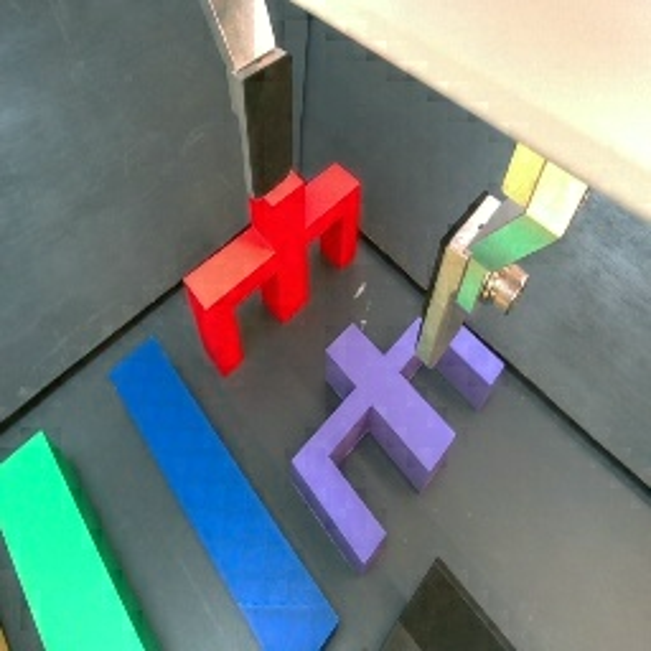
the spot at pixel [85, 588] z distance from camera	22.2 centimeters
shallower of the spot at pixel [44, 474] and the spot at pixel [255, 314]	The spot at pixel [44, 474]
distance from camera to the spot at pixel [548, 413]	31.3 centimeters
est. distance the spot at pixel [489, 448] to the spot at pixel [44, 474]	30.8 centimeters
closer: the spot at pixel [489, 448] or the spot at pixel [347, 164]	The spot at pixel [489, 448]
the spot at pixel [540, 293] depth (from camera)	31.1 centimeters
